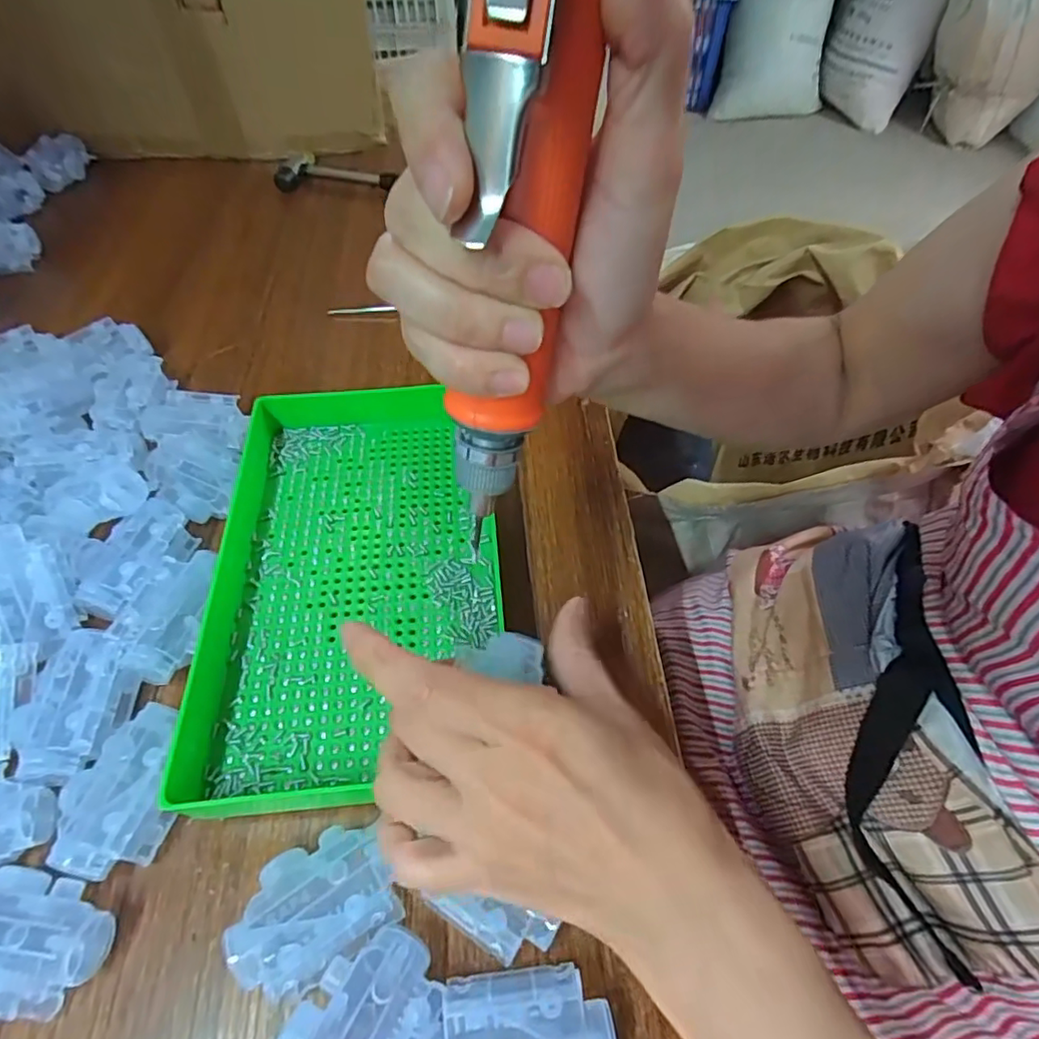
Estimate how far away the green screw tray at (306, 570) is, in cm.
33.7
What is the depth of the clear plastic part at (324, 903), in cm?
24.3
